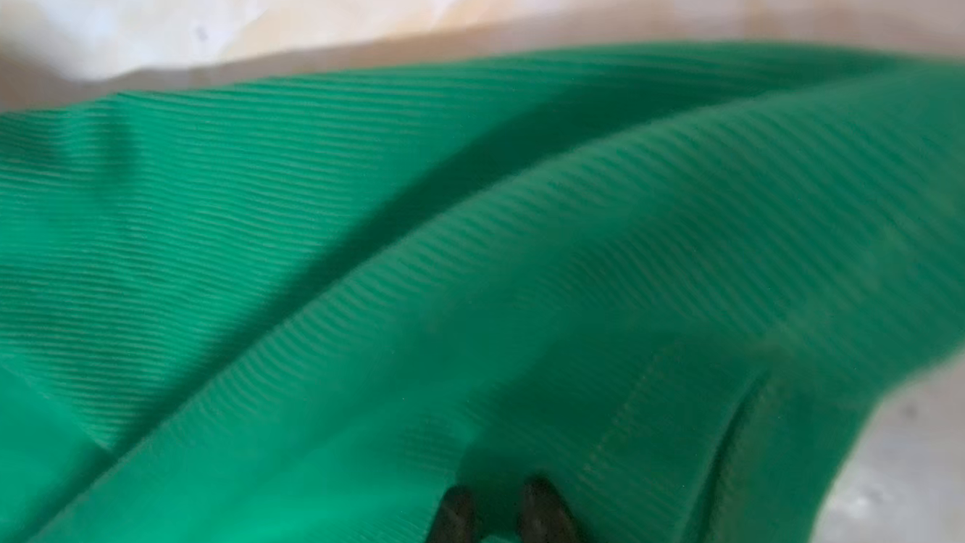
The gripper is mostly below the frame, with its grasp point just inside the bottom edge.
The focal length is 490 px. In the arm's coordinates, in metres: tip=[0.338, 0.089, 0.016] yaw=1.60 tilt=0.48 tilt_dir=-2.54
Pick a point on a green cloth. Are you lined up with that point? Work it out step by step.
Green cloth: at (172, 331)
Going straight down, the gripper lands at: (492, 525)
Error right in the picture ≈ -0.068 m
Error up in the picture ≈ 0.033 m
Picture right, in the arm's axes = (cos(yaw), sin(yaw)) = (cos(1.60), sin(1.60)) = (-0.029, 1.000)
Picture up, in the arm's axes = (-sin(yaw), cos(yaw)) = (-1.000, -0.029)
Move = error right × picture right + error up × picture up = -0.068 × (-0.029, 1.000) + 0.033 × (-1.000, -0.029) = (-0.031, -0.069) m
New position = tip + move = (0.338, 0.089) + (-0.031, -0.069) = (0.307, 0.020) m
Length of the move = √((-0.031)² + (-0.069)²) = 0.076 m
Lined up (within 0.02 m)? 0.076 ≥ 0.02, so no
